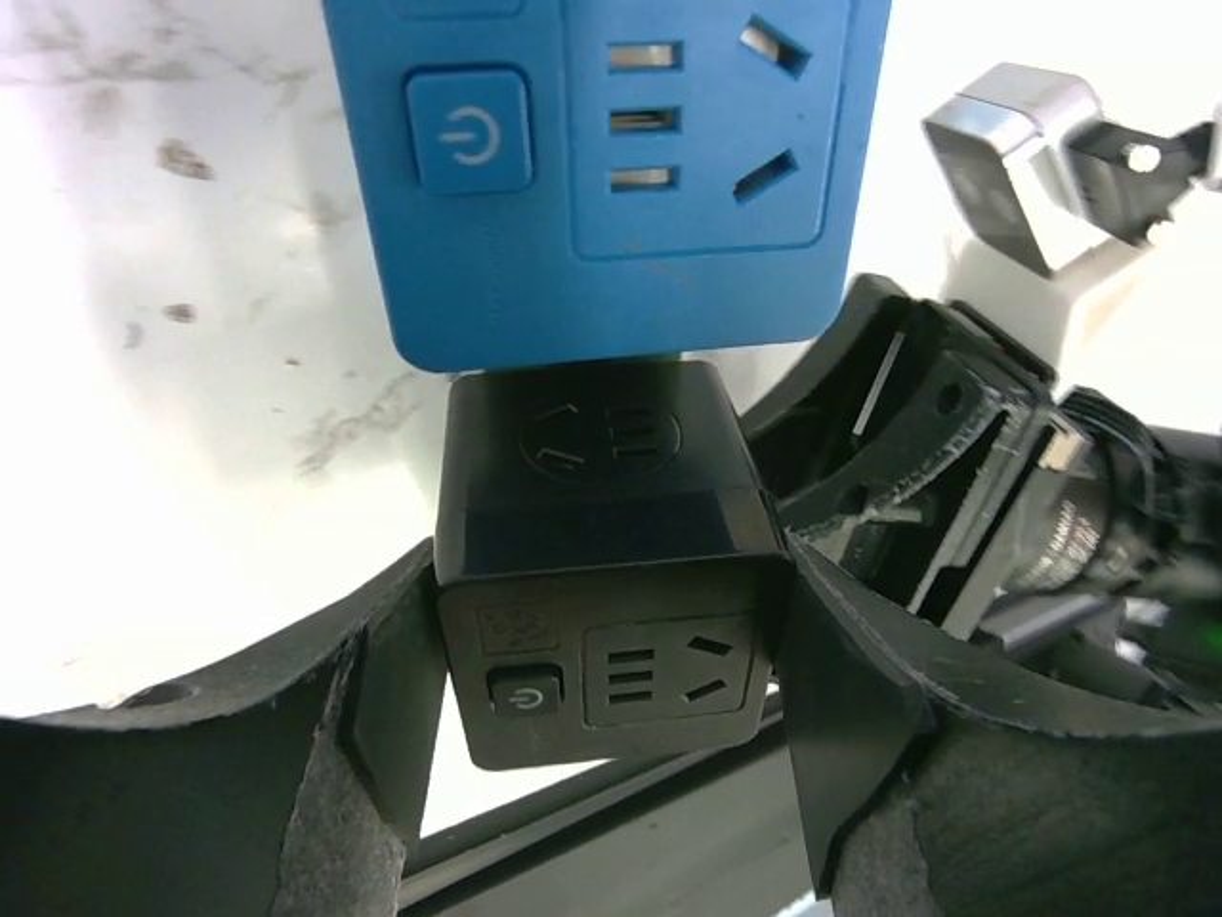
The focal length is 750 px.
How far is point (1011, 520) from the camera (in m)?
0.178
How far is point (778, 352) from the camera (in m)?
0.292
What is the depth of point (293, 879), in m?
0.075
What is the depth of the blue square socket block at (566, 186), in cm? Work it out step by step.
Physical size: about 7.2 cm
Edges: (363, 186), (858, 186)
Apparent size = 858 - 363 = 495 px
Depth = focal length * physical size / apparent size = 750 * 7.2 / 495 = 10.9 cm
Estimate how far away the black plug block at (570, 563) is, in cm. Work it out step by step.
Physical size: about 5.5 cm
Edges: (438, 576), (784, 544)
Apparent size = sqrt((784 - 438)^2 + (576 - 544)^2) = 347 px
Depth = focal length * physical size / apparent size = 750 * 5.5 / 347 = 11.9 cm
